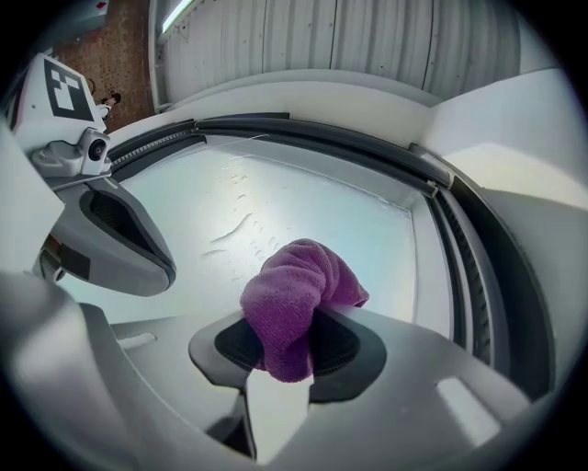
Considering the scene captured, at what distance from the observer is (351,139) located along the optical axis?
0.781ft

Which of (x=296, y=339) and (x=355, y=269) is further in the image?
(x=355, y=269)

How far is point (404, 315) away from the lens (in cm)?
11.7

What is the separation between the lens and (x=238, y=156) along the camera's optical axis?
38.6 cm

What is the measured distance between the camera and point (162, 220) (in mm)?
195

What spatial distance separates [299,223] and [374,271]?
123 mm

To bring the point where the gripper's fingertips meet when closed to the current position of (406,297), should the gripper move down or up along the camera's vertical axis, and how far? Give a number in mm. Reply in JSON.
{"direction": "down", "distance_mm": 29}

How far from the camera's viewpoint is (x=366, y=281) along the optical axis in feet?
0.484

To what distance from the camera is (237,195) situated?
246mm

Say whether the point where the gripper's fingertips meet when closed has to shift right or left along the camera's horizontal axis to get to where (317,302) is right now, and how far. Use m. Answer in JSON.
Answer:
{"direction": "right", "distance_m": 0.024}

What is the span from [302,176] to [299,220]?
0.152m

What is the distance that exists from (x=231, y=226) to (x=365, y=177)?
278 millimetres

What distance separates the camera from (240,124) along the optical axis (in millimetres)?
336

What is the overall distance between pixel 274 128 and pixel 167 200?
294 mm

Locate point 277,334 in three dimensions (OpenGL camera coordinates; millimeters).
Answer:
(-8, -58, -67)

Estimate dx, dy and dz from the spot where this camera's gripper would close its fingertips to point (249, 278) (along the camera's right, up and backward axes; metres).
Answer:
(-0.039, 0.000, -0.039)

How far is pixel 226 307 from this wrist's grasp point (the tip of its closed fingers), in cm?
6.5

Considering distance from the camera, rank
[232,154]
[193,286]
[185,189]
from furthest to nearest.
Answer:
[232,154]
[185,189]
[193,286]

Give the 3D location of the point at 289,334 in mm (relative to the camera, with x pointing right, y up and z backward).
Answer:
(-1, -59, -69)

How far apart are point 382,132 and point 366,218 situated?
849 mm

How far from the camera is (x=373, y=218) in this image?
0.748 ft

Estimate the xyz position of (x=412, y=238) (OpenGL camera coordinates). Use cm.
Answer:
(21.0, -1.5, -19.7)

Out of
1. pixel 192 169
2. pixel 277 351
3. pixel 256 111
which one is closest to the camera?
pixel 277 351

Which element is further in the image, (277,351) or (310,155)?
(310,155)

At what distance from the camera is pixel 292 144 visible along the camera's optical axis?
0.910ft

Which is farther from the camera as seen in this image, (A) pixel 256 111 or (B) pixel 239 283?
(A) pixel 256 111

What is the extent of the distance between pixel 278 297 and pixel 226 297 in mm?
88
